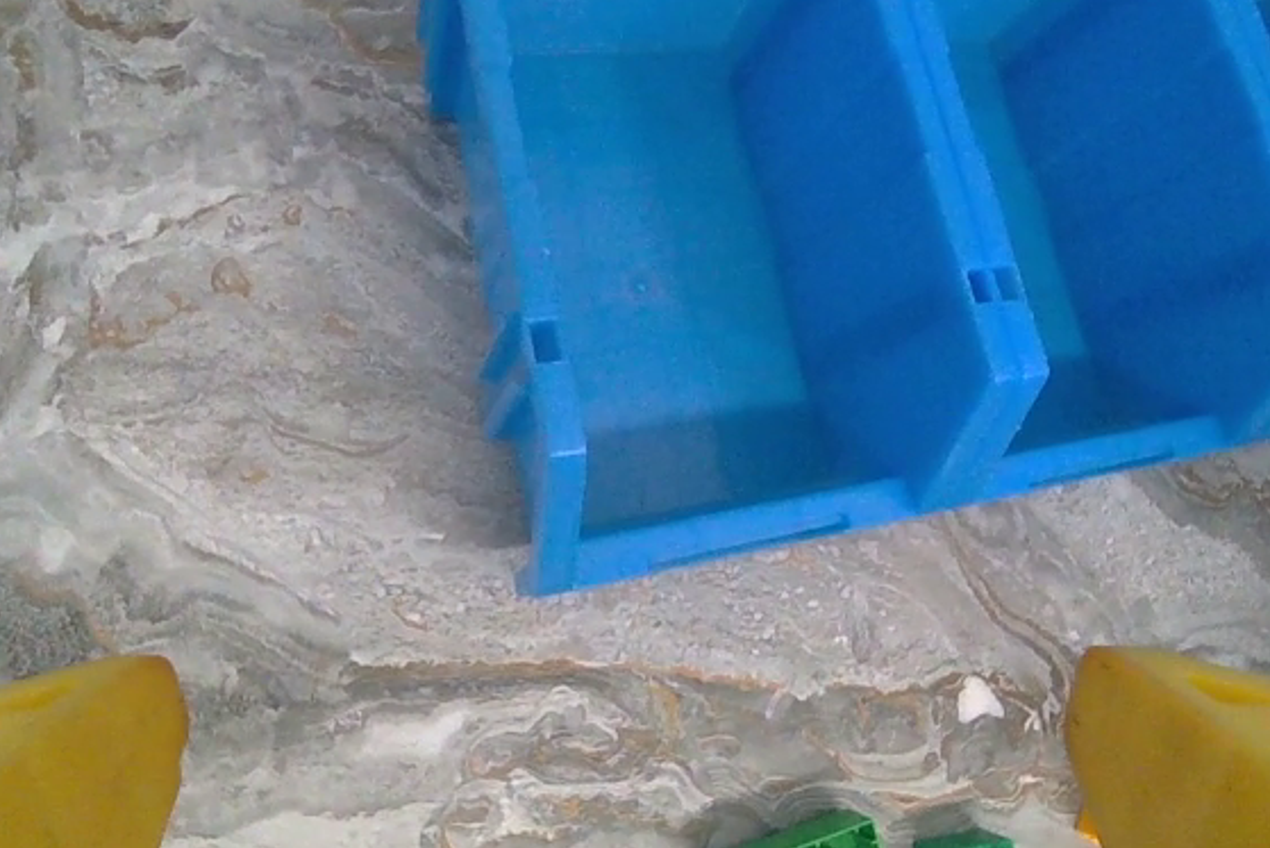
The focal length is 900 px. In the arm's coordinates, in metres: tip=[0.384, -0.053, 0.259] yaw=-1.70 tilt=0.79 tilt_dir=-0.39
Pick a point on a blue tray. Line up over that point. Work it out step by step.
Blue tray: at (893, 167)
Where the gripper would land: (448, 667)
Error right in the image ≈ 0.134 m
Error up in the image ≈ 0.165 m
Image right, in the arm's axes = (cos(yaw), sin(yaw)) = (cos(-1.70), sin(-1.70)) = (-0.129, -0.992)
Image up, in the arm's axes = (-sin(yaw), cos(yaw)) = (0.992, -0.129)
Move = error right × image right + error up × image up = 0.134 × (-0.129, -0.992) + 0.165 × (0.992, -0.129) = (0.146, -0.154) m
New position = tip + move = (0.384, -0.053) + (0.146, -0.154) = (0.530, -0.207) m
Distance to move = √(0.146² + (-0.154)²) = 0.212 m
Lined up to begin with (within 0.02 m)? 0.212 ≥ 0.02, so no
